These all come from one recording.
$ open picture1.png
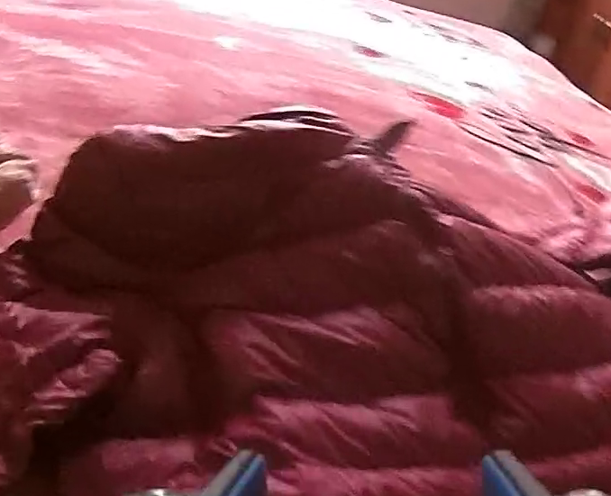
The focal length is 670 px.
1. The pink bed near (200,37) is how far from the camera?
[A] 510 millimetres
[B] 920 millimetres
[B] 920 millimetres
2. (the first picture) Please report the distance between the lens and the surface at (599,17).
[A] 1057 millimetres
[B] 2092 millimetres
[B] 2092 millimetres
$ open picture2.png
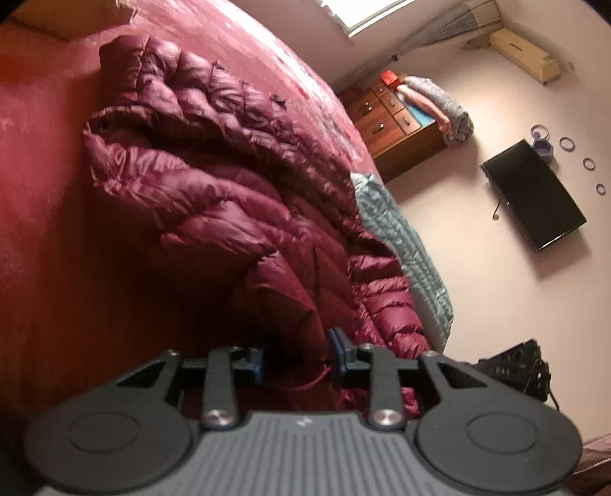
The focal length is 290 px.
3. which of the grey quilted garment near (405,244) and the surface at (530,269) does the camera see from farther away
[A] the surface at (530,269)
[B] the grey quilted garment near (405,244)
[A] the surface at (530,269)
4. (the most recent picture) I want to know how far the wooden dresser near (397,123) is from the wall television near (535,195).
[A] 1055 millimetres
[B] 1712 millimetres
[A] 1055 millimetres
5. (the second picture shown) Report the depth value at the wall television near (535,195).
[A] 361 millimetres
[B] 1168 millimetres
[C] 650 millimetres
[B] 1168 millimetres
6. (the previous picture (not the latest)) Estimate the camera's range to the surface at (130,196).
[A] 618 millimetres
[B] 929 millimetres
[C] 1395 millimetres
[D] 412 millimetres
[D] 412 millimetres
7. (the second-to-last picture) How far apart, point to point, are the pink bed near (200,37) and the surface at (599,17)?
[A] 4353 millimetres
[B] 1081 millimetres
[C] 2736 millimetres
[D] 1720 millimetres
[D] 1720 millimetres
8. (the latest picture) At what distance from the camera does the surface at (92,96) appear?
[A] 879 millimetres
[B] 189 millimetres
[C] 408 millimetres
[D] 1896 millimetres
[B] 189 millimetres
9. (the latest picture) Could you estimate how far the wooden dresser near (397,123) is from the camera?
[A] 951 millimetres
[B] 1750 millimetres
[B] 1750 millimetres
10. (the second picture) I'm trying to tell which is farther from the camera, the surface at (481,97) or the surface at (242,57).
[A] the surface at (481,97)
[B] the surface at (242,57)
[A] the surface at (481,97)
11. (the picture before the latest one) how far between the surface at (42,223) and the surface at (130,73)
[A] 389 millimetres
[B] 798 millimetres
[A] 389 millimetres
